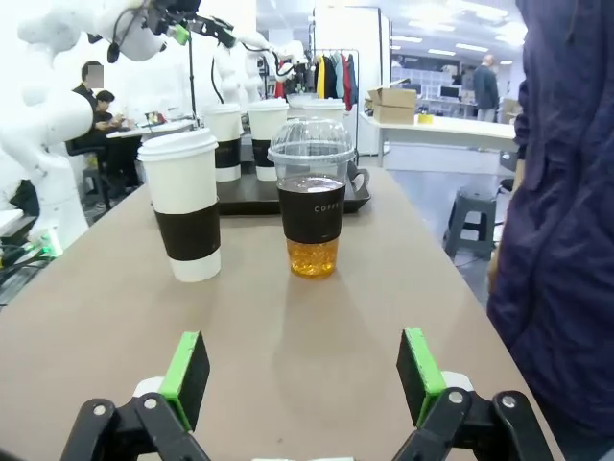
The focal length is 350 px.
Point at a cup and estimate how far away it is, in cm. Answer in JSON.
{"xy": [177, 160], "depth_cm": 32.4}
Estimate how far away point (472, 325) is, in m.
0.315
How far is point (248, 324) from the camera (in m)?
0.331
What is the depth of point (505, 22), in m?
4.366
